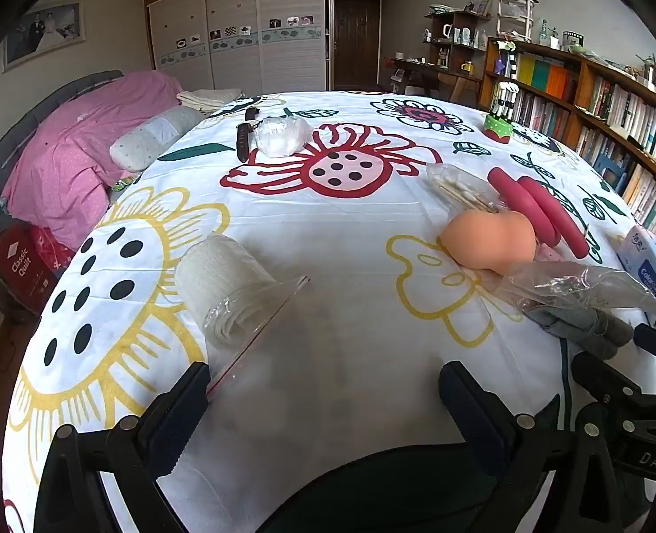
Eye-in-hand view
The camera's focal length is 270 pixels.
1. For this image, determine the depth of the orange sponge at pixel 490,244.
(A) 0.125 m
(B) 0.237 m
A
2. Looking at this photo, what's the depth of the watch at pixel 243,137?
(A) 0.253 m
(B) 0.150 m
A
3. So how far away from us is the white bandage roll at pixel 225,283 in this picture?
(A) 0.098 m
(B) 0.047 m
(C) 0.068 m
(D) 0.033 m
A
